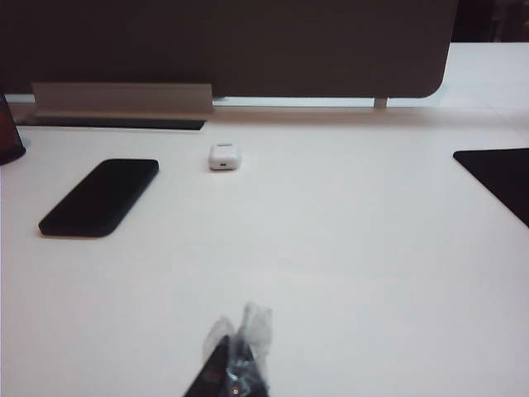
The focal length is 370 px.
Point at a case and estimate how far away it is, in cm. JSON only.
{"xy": [224, 156], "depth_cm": 50.9}
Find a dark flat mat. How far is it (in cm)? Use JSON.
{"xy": [500, 177], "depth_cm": 47.3}
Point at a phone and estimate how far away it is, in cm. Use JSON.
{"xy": [102, 198], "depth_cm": 44.1}
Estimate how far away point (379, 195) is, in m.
0.45
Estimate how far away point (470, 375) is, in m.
0.25
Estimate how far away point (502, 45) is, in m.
1.23
